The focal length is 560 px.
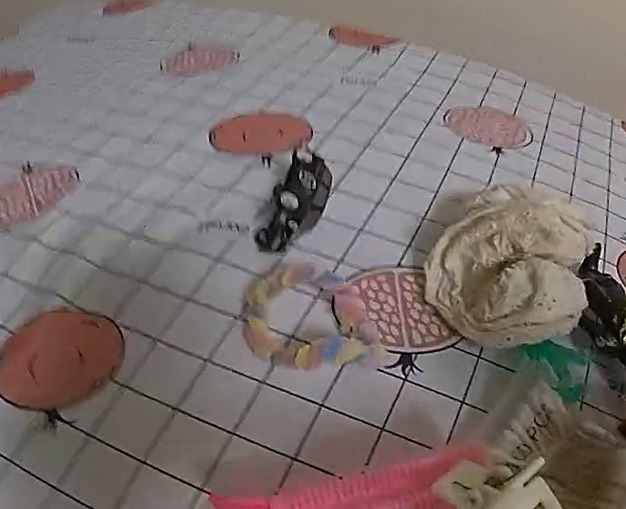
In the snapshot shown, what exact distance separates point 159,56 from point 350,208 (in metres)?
0.285

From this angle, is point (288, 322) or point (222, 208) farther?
point (222, 208)

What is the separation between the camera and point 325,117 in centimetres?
42.2

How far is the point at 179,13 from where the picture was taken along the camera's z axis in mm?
589

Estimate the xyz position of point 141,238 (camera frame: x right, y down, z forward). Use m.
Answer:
(-0.099, -0.012, 0.318)

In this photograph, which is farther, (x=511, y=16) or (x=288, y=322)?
(x=511, y=16)

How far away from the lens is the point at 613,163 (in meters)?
0.419

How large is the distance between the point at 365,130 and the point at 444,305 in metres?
0.176

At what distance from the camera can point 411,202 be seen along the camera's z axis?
35.2cm

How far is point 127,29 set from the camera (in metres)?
0.560

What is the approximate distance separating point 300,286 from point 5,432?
0.547 ft

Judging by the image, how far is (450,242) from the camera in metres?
0.293

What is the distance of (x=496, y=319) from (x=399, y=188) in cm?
13.8

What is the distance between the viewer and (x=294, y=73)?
47.4 cm

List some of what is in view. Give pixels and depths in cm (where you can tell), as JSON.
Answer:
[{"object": "pastel braided ring", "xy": [297, 321]}, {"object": "crumpled cream cloth", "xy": [503, 266], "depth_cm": 27.3}, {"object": "small black toy car", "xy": [295, 200], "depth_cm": 30.2}]

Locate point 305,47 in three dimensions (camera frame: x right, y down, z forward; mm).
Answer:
(-7, -201, 515)

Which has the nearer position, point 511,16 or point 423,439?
point 423,439

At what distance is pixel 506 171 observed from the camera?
1.271 ft
